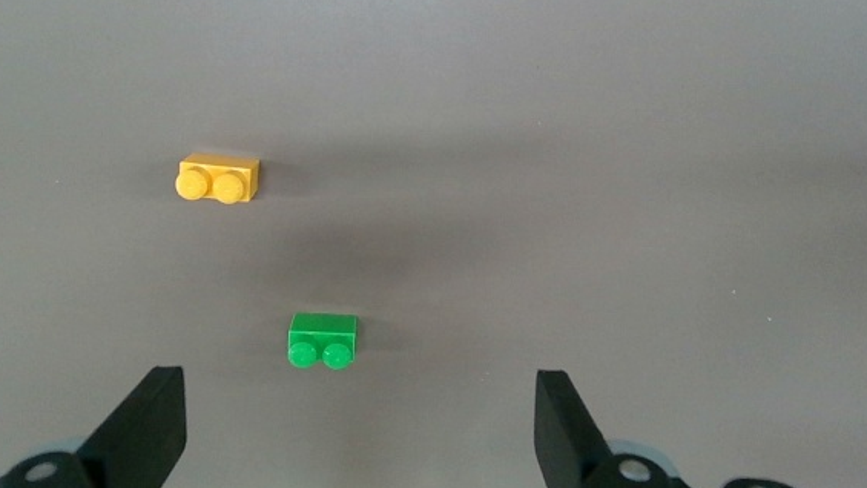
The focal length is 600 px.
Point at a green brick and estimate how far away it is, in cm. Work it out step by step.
Position in the image: (323, 336)
Edges: (288, 339), (354, 342)
Size in the image = sqrt((354 - 288)^2 + (342 - 339)^2) = 66 px
Actual size: about 6.2 cm
Distance = focal length * actual size / size in the image = 600 * 6.2 / 66 = 56.4 cm
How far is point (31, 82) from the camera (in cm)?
53.4
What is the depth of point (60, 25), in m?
0.524
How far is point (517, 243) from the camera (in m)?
0.588
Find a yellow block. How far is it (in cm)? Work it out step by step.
Position in the image: (220, 178)
Edges: (179, 174), (257, 183)
Size in the image = sqrt((257 - 179)^2 + (183 - 174)^2) = 79 px
Actual size: about 6.6 cm
Distance = focal length * actual size / size in the image = 600 * 6.6 / 79 = 50.1 cm
